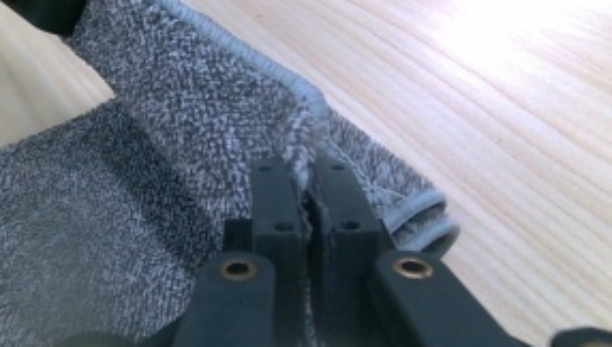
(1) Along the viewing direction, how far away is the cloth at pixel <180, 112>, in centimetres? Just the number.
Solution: 13.5
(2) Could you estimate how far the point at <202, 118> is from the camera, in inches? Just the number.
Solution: 5.1
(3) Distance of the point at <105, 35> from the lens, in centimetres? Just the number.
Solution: 15.4
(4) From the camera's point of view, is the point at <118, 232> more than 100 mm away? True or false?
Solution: True.
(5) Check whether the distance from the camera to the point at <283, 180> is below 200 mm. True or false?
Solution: True.
